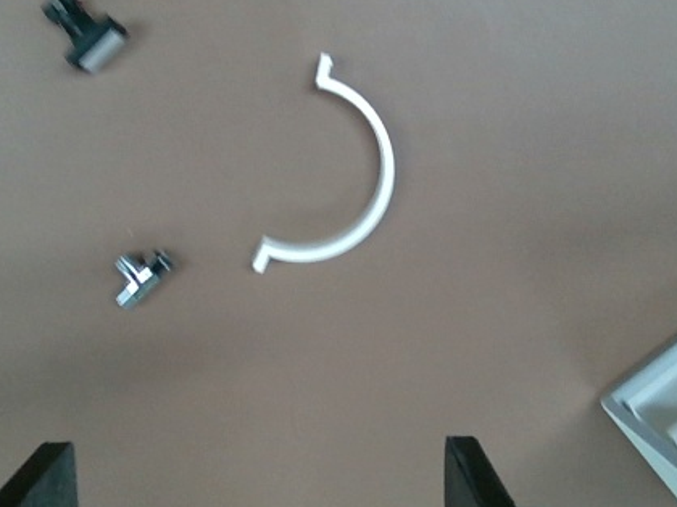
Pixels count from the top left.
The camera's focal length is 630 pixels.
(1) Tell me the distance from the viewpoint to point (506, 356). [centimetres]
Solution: 62 centimeters.
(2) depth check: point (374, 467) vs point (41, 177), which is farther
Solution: Point (374, 467).
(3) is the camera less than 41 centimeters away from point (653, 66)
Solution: No.
